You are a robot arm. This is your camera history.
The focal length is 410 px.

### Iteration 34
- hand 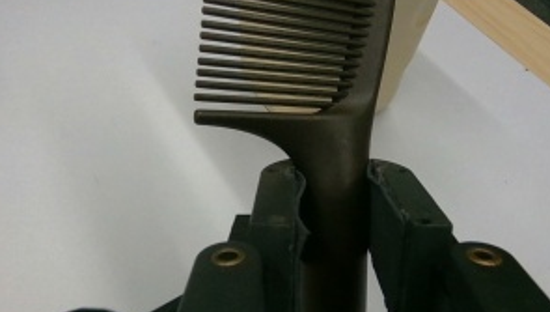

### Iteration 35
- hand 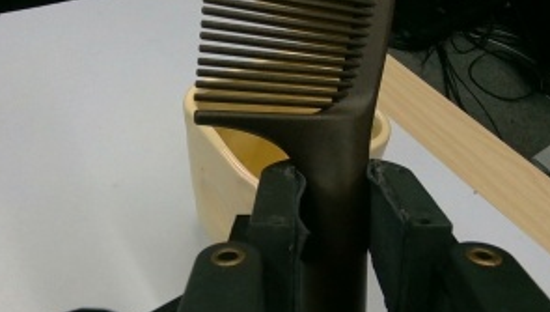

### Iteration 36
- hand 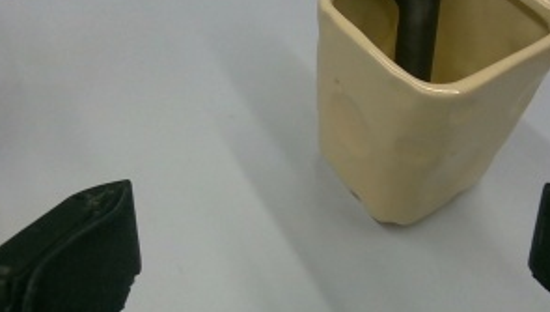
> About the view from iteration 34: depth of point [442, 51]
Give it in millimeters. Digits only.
299
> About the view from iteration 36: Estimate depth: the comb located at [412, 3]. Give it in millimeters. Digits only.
184
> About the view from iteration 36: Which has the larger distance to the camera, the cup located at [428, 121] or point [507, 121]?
point [507, 121]
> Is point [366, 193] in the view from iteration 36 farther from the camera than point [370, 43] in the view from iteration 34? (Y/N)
Y
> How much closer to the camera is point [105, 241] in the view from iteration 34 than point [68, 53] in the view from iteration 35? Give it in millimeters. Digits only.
182
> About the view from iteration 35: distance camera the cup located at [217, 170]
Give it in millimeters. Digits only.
190
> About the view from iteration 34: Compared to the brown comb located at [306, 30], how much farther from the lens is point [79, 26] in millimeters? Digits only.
207
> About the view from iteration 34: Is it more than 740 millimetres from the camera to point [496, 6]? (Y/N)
N
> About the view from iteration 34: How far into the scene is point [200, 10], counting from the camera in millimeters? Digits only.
306
